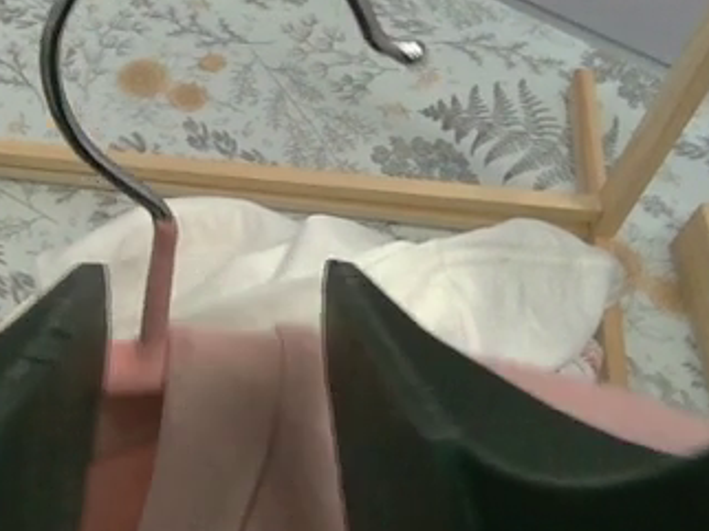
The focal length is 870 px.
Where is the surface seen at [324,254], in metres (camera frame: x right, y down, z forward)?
(-0.015, -0.006, 0.422)

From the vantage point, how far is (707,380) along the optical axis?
1.839 ft

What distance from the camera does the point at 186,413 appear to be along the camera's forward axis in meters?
0.163

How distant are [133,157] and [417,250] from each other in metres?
0.238

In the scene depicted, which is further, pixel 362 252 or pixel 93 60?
pixel 93 60

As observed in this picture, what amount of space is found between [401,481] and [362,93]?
581 mm

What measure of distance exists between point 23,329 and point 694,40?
1.403ft

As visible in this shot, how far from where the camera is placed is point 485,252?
435 millimetres

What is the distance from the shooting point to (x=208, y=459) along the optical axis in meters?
0.165

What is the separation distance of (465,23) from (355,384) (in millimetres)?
627

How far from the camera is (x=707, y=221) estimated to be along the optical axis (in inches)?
22.11

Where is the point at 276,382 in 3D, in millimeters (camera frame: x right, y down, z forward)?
(-15, 22, 168)

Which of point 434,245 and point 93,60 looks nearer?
point 434,245

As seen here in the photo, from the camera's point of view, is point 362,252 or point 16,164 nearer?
point 362,252

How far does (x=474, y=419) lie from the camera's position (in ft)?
0.280

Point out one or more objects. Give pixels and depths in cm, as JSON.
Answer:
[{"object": "shirt collar", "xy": [267, 516], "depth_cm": 17.0}]

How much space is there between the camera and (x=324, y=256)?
422 mm

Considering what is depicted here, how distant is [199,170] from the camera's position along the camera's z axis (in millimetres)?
565
